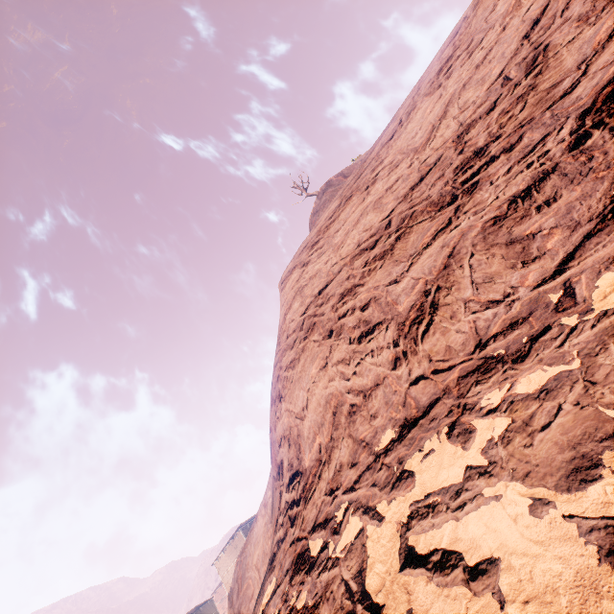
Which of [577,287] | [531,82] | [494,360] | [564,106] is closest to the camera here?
[577,287]

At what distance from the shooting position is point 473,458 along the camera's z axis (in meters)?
2.09

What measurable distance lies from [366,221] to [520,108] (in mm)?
3626

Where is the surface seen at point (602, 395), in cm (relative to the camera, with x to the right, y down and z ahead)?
(151, 45, 157)

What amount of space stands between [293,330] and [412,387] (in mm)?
4748

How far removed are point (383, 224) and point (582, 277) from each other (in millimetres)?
4615

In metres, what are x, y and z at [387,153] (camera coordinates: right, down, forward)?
(2.41, -4.63, 9.23)

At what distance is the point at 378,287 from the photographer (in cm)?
525

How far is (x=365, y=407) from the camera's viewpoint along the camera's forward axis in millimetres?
4242

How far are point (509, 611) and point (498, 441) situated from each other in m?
0.93

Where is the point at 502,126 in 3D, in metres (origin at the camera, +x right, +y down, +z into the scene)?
(3.03, -2.80, 4.76)

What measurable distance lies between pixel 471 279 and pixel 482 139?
123 inches

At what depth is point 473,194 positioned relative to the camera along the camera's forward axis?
173 inches

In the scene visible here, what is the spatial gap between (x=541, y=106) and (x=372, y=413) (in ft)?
15.4

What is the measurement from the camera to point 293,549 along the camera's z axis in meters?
4.16

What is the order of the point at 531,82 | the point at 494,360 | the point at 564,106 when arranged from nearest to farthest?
the point at 494,360 < the point at 564,106 < the point at 531,82

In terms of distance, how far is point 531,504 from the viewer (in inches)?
58.5

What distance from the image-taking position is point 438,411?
2.88 meters

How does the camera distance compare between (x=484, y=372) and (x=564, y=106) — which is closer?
(x=484, y=372)

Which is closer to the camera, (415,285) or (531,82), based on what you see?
(415,285)

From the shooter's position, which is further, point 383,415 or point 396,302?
point 396,302

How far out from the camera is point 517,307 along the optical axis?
278cm

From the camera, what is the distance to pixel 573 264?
2.50m
